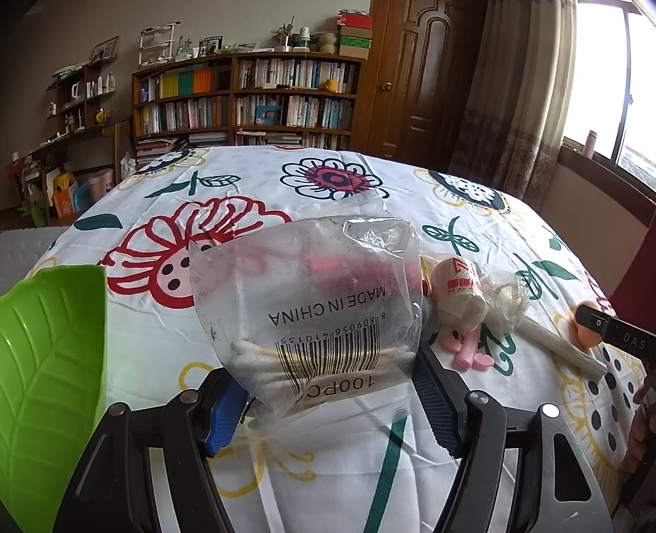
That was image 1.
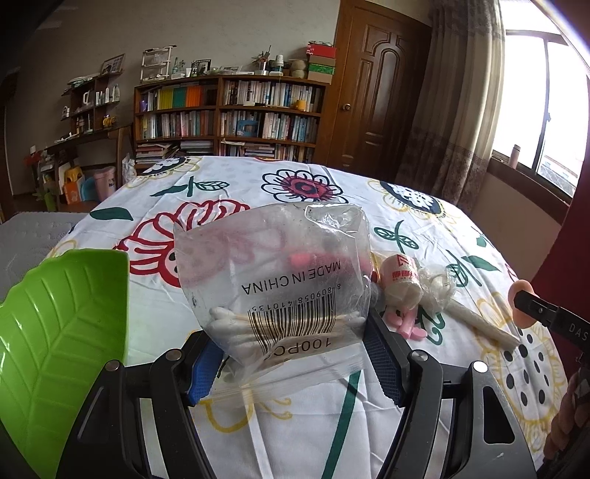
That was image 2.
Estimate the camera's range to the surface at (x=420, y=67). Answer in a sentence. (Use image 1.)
The distance from the camera to the surface at (x=420, y=67) is 144 cm.
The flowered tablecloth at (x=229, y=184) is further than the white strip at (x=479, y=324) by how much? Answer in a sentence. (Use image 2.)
The flowered tablecloth at (x=229, y=184) is more remote from the camera than the white strip at (x=479, y=324) by 17 cm.
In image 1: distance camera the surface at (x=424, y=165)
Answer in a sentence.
The picture puts the surface at (x=424, y=165) at a depth of 188 cm.
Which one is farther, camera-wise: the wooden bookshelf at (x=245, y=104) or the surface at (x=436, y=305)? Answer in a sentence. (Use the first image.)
Of the wooden bookshelf at (x=245, y=104) and the surface at (x=436, y=305), the camera is farther from the wooden bookshelf at (x=245, y=104).
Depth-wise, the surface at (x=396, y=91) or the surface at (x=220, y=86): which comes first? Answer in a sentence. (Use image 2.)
Of the surface at (x=396, y=91) and the surface at (x=220, y=86), the one in front from the camera's view is the surface at (x=220, y=86).
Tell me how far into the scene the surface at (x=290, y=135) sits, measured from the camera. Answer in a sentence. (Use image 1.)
The camera is separated from the surface at (x=290, y=135) by 159 cm.
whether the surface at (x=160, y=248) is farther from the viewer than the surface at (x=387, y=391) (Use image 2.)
yes
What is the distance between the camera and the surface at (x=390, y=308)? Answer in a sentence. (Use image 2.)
The surface at (x=390, y=308) lies at roughly 20 cm from the camera.
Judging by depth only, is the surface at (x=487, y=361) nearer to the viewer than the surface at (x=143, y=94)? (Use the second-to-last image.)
yes
